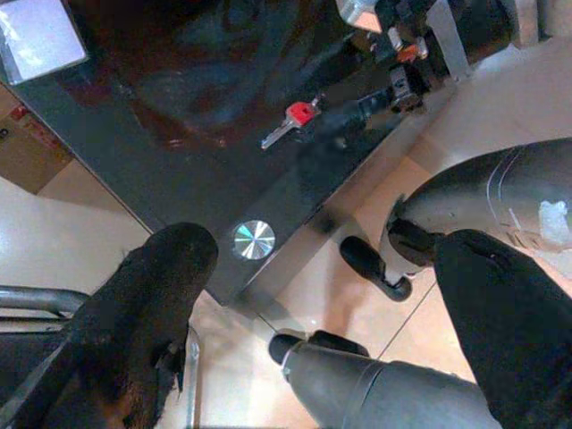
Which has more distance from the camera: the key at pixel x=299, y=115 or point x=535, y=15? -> The key at pixel x=299, y=115 is more distant.
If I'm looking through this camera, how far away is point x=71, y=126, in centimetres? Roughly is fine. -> Roughly 28cm.
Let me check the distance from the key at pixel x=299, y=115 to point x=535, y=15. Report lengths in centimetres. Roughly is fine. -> I get 16cm.
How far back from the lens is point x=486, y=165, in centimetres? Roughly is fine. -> Point x=486, y=165 sits about 35cm away.
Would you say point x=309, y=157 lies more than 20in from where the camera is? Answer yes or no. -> No.
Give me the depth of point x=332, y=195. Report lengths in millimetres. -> It's 285mm away.
